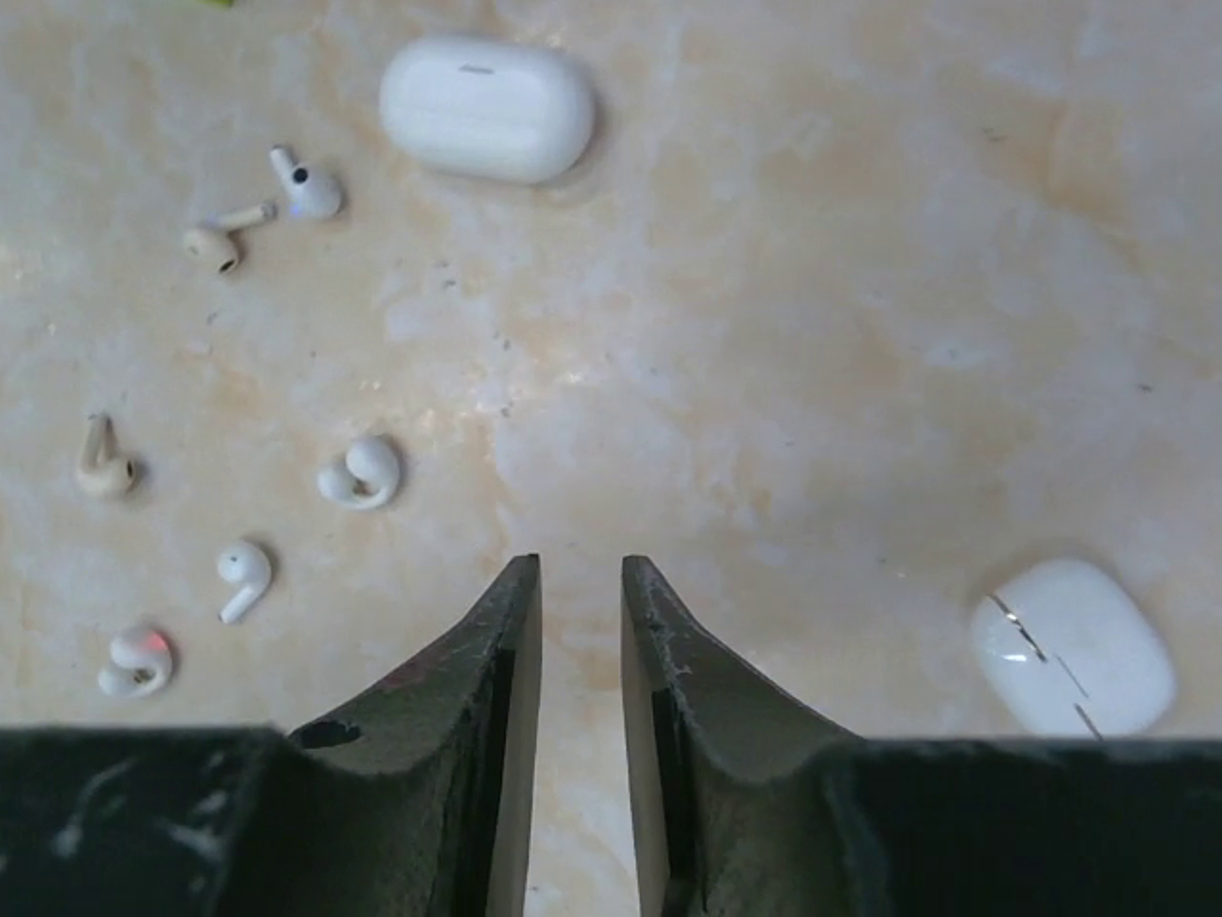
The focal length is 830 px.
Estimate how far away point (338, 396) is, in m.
0.284
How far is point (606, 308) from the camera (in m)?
0.267
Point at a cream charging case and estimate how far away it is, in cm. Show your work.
Pixel: (487, 109)
Opposite edges: (380, 91), (593, 125)
Size in the image = √((593 - 380)² + (125 - 91)²) = 216 px
Real size ≈ 6.6 cm
Depth = focal length × real size / size in the image = 830 × 6.6 / 216 = 25.4 cm
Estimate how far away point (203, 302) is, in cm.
29.0
